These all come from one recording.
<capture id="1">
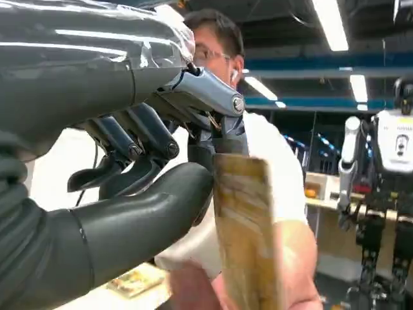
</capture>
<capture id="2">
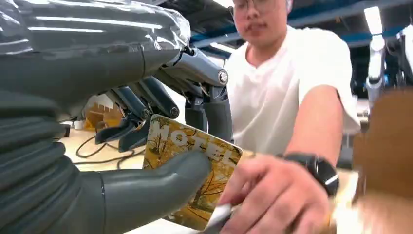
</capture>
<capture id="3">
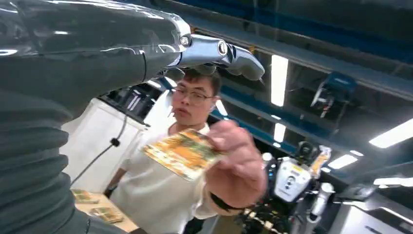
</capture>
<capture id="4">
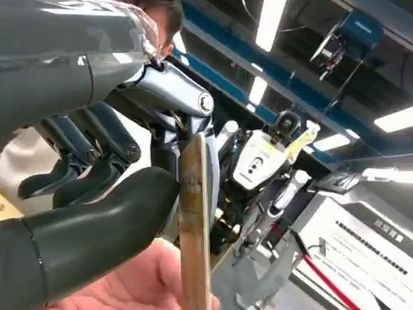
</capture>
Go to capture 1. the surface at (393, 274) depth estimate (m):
1.74
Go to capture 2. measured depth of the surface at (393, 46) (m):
1.56
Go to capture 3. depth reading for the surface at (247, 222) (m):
2.05
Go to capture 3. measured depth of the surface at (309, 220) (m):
1.83
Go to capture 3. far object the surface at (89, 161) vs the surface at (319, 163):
surface at (319, 163)
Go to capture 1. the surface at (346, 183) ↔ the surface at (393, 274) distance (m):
0.64
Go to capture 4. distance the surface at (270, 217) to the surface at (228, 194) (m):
0.33
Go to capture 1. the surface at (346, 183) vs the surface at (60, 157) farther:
surface at (346, 183)
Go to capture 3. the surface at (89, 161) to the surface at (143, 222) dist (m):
0.29
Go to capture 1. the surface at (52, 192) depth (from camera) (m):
0.49
